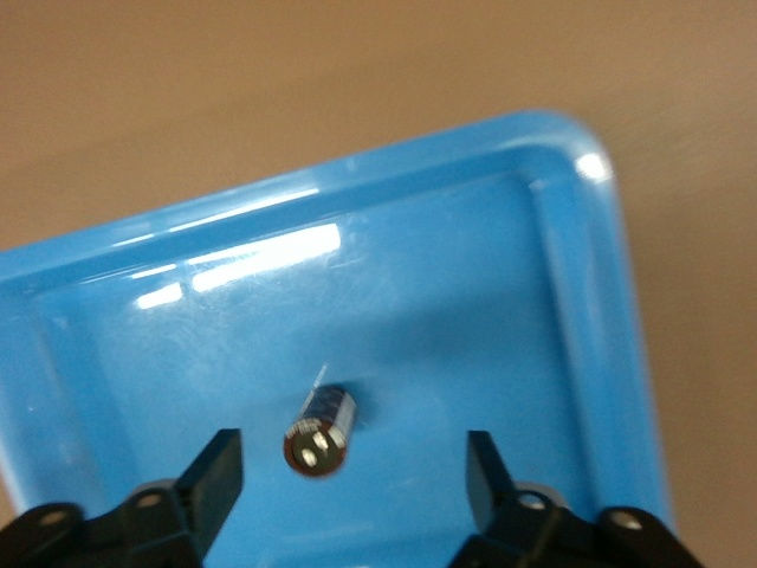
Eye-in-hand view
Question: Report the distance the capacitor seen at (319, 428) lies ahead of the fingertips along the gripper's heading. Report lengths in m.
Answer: Approx. 0.042 metres

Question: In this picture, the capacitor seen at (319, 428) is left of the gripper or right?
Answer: Left

